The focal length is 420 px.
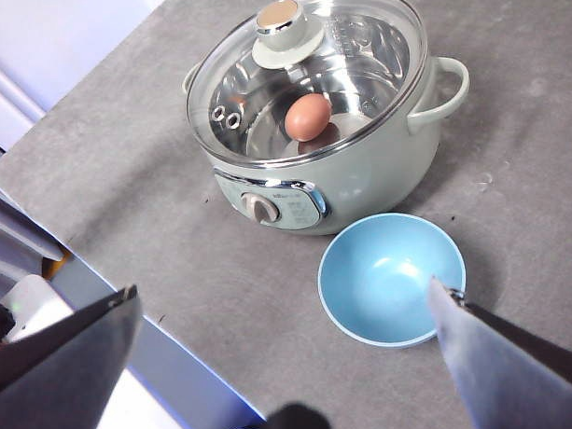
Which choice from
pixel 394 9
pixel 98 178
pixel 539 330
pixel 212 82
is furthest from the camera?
pixel 98 178

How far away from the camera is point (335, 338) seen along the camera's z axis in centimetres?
39.3

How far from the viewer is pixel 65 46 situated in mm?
1324

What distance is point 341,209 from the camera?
0.39m

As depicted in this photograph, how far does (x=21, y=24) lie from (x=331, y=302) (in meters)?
1.37

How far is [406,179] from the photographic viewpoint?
0.40 metres

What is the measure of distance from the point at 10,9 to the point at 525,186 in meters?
1.42

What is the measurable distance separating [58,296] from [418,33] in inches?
20.68

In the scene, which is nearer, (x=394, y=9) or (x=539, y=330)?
(x=539, y=330)

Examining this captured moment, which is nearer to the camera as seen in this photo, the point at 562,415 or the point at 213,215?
the point at 562,415

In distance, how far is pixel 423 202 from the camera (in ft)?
1.44

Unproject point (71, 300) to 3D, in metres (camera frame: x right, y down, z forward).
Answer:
(-0.283, 0.114, 0.559)

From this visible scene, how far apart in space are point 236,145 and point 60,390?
0.37 m

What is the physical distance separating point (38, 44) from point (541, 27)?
53.80 inches

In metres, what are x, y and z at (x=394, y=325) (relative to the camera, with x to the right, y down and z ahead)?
(0.095, 0.097, 0.368)

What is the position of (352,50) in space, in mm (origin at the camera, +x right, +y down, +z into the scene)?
(71, -177, 454)

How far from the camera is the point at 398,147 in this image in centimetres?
36.3

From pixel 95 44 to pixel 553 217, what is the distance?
1.38m

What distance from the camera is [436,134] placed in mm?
407

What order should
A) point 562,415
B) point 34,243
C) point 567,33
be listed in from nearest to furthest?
point 562,415 < point 567,33 < point 34,243

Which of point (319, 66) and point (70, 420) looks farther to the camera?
point (319, 66)

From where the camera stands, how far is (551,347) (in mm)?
94

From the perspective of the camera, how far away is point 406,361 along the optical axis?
361 millimetres
